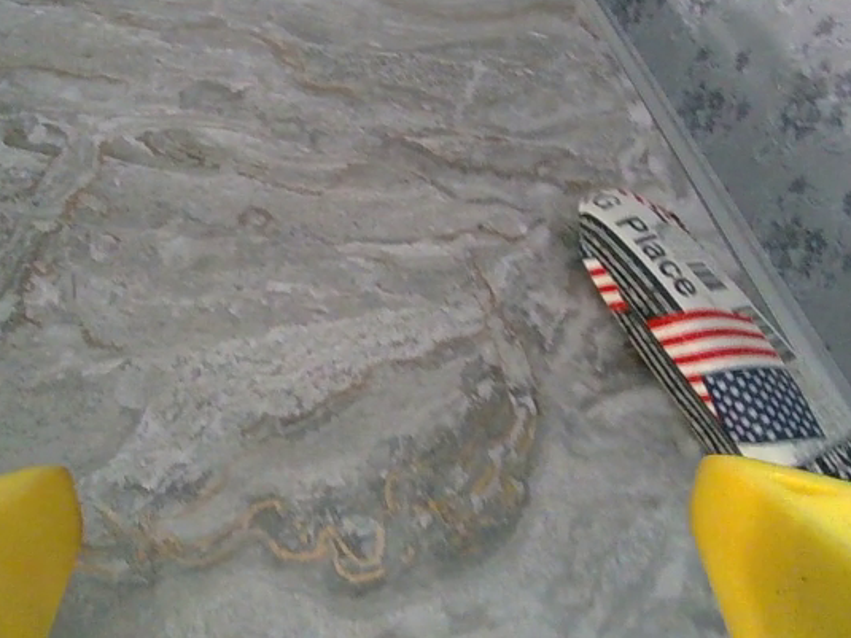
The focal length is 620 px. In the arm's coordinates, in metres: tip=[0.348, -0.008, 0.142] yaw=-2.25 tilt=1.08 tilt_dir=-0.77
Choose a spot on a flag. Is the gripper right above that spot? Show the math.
Flag: pixel (697, 336)
Spot straight below the gripper: (320, 605)
Error right in the picture: about 0.134 m
Error up in the picture: about 0.085 m
Picture right, in the arm's axes = (cos(yaw), sin(yaw)) = (cos(-2.25), sin(-2.25)) = (-0.628, -0.778)
Picture up, in the arm's axes = (-sin(yaw), cos(yaw)) = (0.778, -0.628)
Move = error right * picture right + error up * picture up = 0.134 * (-0.628, -0.778) + 0.085 * (0.778, -0.628) = (-0.018, -0.158) m
New position = tip + move = (0.348, -0.008) + (-0.018, -0.158) = (0.330, -0.166) m
Distance to move = sqrt((-0.018)^2 + (-0.158)^2) = 0.159 m
Lined up (within 0.02 m)? 0.159 >= 0.02, so no
